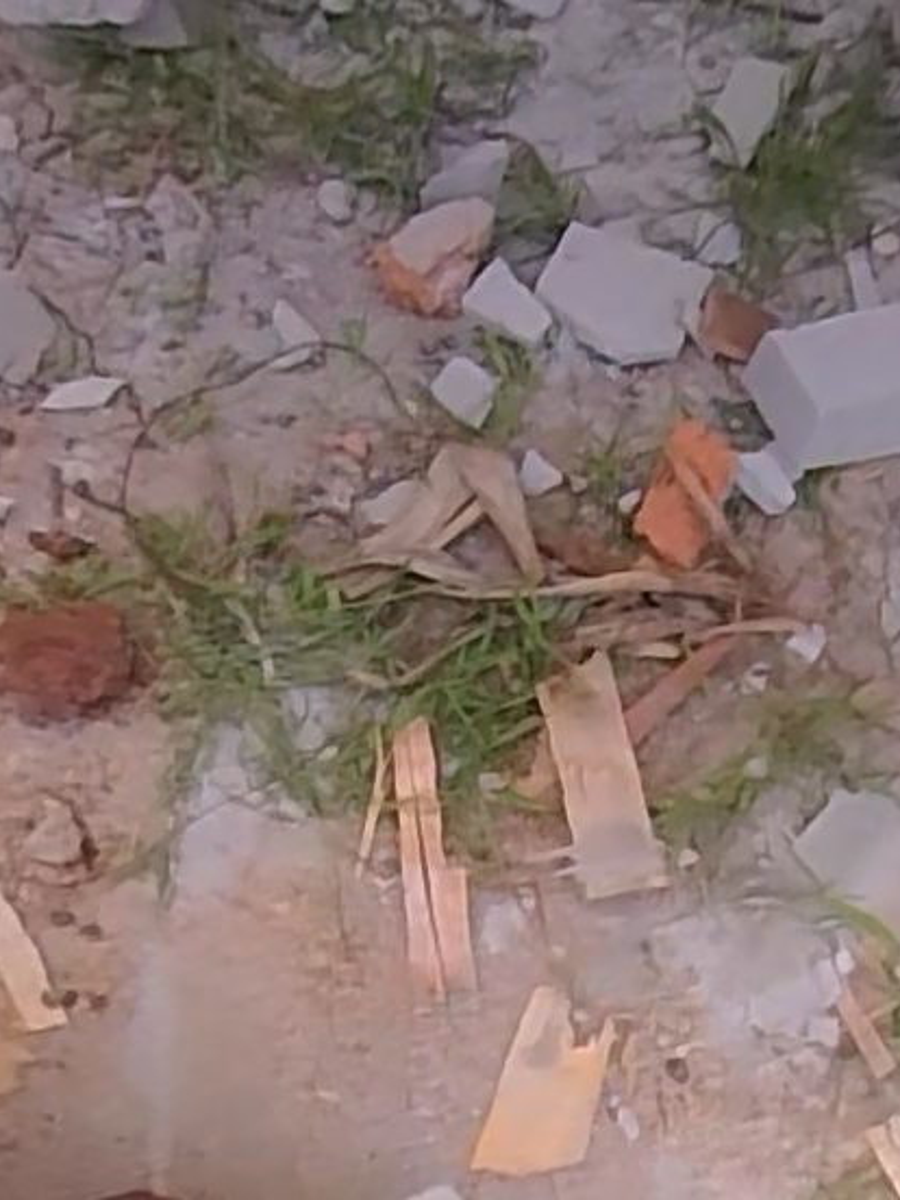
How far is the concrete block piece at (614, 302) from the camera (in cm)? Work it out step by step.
Endpoints: (546, 263), (689, 328)
Real span: about 10.0 cm
Apparent span = sqrt((689 - 546)^2 + (328 - 263)^2) = 157 px
Focal length: about 1330 px
Distance = focal length * real span / apparent span = 1330 * 10.0 / 157 = 84.7 cm
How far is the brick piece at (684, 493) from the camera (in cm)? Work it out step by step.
Endpoints: (717, 430), (664, 562)
Real span: about 8.2 cm
Apparent span = sqrt((717 - 664)^2 + (562 - 430)^2) = 142 px
Distance = focal length * real span / apparent span = 1330 * 8.2 / 142 = 76.8 cm
